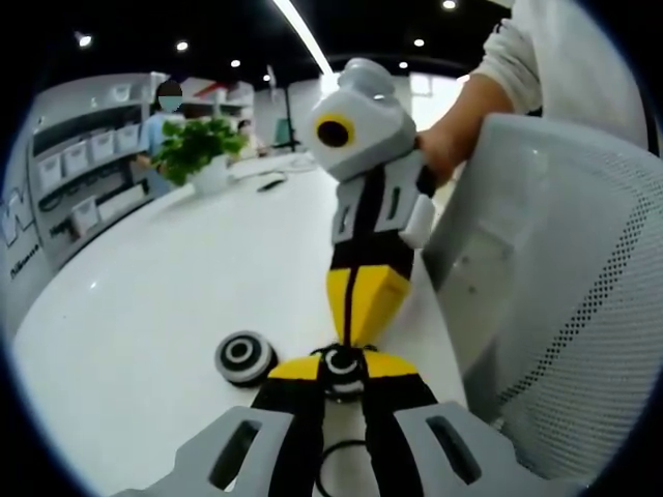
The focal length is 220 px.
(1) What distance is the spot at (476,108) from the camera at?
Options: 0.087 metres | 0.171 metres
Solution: 0.171 metres
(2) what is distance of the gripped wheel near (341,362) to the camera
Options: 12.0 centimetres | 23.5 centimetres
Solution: 12.0 centimetres
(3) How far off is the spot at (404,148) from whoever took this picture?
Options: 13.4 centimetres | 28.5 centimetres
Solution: 13.4 centimetres
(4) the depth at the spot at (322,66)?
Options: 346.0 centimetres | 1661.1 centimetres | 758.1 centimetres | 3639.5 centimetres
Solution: 346.0 centimetres
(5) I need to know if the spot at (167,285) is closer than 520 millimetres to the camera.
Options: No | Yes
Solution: Yes
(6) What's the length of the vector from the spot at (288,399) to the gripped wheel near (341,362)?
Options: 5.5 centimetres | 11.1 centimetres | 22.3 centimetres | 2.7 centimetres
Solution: 5.5 centimetres
